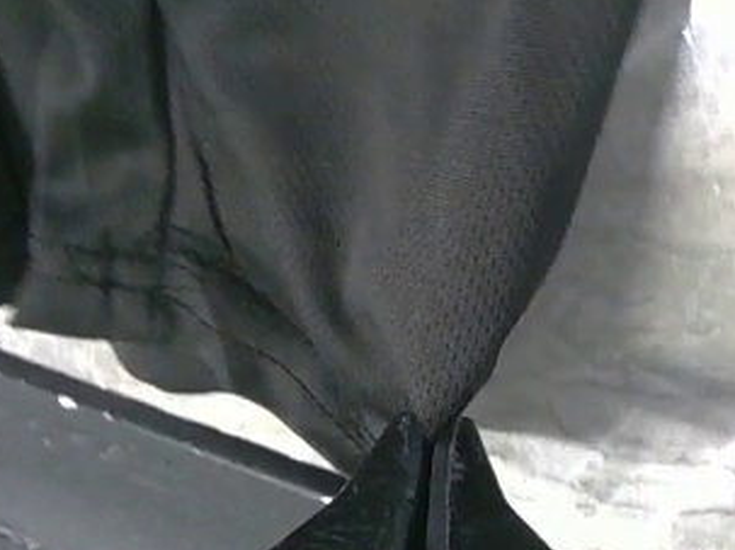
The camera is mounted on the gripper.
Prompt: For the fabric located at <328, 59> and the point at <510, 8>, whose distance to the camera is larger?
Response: the fabric located at <328, 59>

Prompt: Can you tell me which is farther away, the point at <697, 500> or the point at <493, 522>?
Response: the point at <697, 500>

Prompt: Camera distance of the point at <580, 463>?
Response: 0.168 m

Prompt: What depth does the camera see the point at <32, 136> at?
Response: 0.197 m

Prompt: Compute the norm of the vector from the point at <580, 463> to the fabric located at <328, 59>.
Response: 0.083 m

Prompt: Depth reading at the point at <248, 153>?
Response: 0.168 m

